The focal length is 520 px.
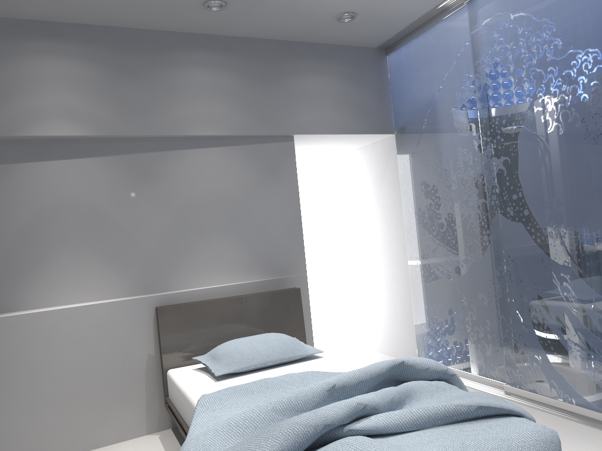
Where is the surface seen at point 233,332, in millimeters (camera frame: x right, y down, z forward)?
(-469, 737, 3603)

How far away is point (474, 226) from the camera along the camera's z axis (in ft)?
12.1

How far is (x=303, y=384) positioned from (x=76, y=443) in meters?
1.62

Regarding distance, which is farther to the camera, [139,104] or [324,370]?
[139,104]

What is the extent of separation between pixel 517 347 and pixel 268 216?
6.45 feet

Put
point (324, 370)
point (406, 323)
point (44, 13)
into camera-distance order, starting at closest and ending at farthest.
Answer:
point (324, 370)
point (44, 13)
point (406, 323)

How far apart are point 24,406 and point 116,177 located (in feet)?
5.02

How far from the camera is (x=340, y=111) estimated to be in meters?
4.29

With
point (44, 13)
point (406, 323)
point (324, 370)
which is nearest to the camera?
point (324, 370)

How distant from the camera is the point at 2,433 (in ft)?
9.88

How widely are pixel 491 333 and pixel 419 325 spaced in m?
0.84

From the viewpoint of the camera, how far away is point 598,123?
2746mm

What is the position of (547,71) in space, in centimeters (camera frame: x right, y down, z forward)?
(142, -89, 300)

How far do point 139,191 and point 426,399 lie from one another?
7.87ft

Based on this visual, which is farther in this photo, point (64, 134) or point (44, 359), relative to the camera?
point (64, 134)

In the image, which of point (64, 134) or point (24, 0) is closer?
point (24, 0)

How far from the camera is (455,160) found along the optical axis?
381cm

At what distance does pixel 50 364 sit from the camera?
316 centimetres

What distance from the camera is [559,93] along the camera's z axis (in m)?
2.94

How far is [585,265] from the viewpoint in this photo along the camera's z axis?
288 cm

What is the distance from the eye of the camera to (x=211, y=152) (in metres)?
3.85

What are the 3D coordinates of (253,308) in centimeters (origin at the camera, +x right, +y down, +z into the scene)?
(-34, 59, 368)

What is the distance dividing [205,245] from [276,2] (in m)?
1.74
